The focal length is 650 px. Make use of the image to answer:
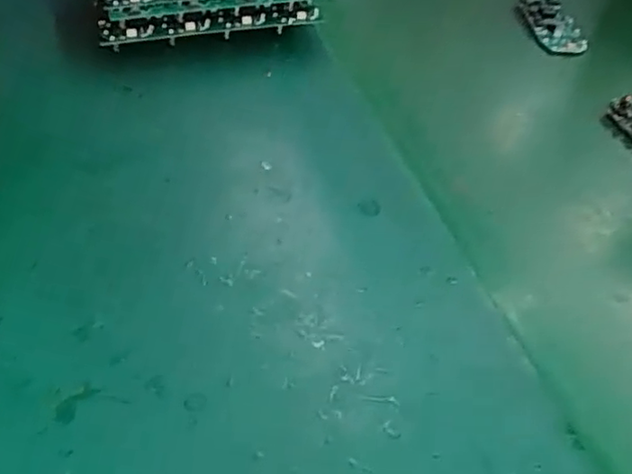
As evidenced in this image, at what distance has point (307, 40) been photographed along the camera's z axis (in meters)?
0.56

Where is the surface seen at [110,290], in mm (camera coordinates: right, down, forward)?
(-127, 33, 392)

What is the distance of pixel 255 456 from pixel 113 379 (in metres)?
0.09

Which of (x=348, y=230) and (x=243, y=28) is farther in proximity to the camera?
(x=243, y=28)

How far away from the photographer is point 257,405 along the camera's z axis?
0.35 m

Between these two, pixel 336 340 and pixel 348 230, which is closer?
pixel 336 340

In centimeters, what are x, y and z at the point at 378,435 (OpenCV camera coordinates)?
(3.2, 10.5, 35.3)

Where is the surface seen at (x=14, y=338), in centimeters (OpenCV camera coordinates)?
(-17.4, 5.9, 36.0)

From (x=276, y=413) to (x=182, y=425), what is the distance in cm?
5.1

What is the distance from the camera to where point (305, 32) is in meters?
0.56

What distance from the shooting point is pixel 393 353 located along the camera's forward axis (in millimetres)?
383

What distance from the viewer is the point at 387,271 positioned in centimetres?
42.3

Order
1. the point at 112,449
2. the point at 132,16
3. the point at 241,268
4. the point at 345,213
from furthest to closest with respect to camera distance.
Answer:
1. the point at 132,16
2. the point at 345,213
3. the point at 241,268
4. the point at 112,449

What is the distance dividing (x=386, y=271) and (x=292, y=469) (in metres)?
0.14

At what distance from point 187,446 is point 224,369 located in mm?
48

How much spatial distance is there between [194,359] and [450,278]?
0.561ft

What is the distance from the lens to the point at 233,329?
14.96 inches

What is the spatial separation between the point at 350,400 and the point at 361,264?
94 millimetres

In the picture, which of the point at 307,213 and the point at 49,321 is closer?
the point at 49,321

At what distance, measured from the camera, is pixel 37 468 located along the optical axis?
1.037ft

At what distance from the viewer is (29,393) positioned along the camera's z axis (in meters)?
0.34

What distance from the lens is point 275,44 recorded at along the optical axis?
1.820 ft

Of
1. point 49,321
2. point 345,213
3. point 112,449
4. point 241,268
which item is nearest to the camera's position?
point 112,449
